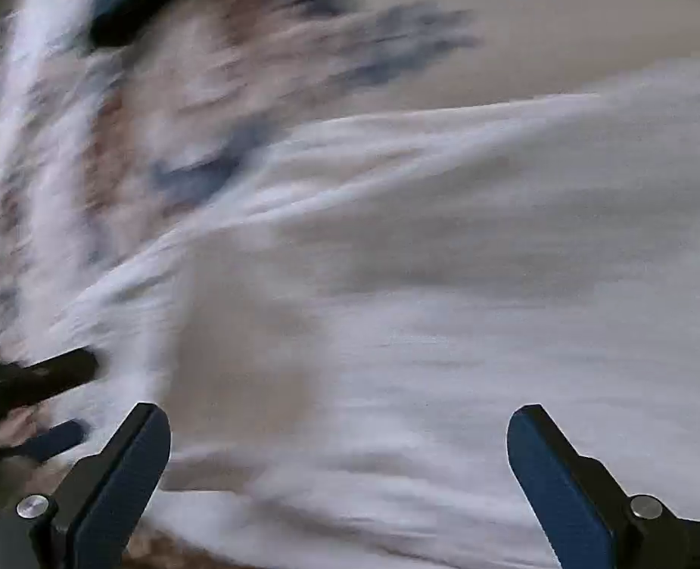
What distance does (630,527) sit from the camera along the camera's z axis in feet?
0.209

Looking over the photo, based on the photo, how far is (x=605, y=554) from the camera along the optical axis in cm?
6.2

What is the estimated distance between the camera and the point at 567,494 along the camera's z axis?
0.079m

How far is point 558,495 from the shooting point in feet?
0.273

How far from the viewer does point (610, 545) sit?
0.202 feet
